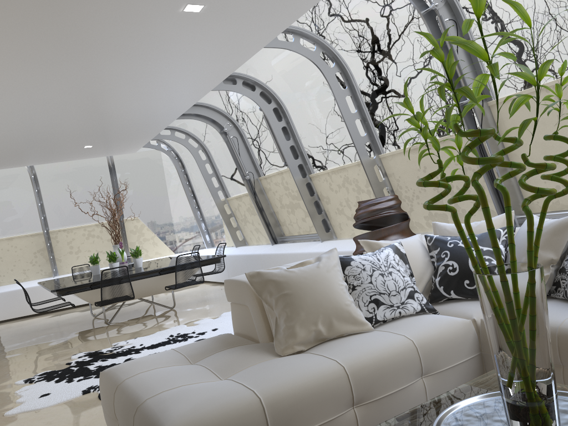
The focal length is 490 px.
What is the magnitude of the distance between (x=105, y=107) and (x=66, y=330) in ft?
12.3

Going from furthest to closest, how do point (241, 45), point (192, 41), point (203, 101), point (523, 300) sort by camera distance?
point (203, 101) → point (241, 45) → point (192, 41) → point (523, 300)

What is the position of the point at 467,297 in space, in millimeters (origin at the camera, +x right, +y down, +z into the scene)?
(1152, 526, 3082)

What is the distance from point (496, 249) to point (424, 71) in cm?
391

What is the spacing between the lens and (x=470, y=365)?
8.96 feet

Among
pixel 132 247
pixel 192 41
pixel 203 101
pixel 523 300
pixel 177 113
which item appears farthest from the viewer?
pixel 132 247

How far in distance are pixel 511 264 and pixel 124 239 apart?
10.2 metres

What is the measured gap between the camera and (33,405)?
408cm

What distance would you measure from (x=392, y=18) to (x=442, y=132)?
4.12 feet

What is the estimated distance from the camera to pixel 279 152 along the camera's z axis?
718 cm

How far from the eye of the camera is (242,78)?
6857mm

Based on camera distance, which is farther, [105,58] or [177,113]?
[177,113]

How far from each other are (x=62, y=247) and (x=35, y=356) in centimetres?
499

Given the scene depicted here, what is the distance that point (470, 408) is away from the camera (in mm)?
1767

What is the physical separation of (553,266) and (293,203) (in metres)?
5.33

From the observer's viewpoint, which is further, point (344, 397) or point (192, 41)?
point (192, 41)

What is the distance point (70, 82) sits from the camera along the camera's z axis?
16.3ft

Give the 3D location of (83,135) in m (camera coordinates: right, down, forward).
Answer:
(-3.01, -1.17, 7.37)

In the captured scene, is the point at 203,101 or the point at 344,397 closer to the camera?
the point at 344,397

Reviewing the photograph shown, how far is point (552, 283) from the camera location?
111 inches

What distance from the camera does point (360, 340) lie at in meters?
2.65

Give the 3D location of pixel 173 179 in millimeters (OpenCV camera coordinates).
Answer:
(-2512, -762, 11165)

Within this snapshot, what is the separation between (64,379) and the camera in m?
4.73
